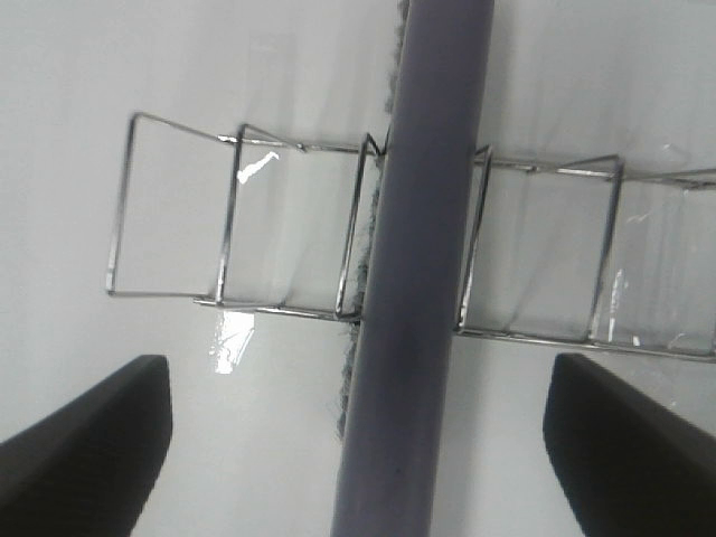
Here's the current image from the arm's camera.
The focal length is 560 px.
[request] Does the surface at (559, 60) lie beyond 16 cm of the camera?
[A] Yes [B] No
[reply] A
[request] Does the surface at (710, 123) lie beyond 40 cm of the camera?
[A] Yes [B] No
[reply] B
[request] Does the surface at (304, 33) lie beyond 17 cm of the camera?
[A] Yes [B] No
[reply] A
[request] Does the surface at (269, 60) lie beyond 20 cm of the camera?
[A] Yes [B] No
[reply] A
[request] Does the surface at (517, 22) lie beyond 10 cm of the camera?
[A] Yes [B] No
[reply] A
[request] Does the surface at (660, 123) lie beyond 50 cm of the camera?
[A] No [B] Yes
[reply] A
